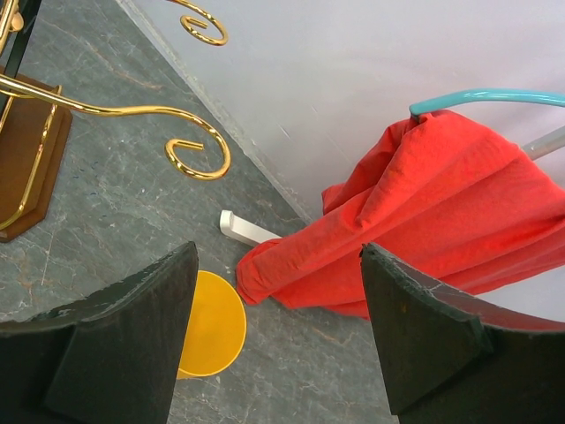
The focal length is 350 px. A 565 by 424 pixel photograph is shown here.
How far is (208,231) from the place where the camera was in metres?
0.521

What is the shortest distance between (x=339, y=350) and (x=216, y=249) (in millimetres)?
284

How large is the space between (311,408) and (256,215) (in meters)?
0.313

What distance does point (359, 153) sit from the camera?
0.564 meters

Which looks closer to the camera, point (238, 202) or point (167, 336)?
point (167, 336)

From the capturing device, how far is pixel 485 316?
7.3cm

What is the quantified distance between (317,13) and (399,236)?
0.331 m

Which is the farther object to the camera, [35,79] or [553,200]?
[35,79]

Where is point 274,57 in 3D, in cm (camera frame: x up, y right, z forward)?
(24.4, -1.1, 54.0)

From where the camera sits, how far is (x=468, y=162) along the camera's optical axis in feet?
1.015

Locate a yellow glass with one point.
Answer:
[207,328]

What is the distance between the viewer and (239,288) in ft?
1.650

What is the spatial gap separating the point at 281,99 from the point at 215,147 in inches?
5.52

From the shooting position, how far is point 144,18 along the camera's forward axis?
603 mm

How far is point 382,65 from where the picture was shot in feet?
1.579

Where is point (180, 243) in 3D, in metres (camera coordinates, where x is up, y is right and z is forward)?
(-0.042, -0.143, 0.483)

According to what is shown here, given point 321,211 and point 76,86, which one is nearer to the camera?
point 76,86

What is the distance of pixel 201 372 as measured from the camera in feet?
0.870
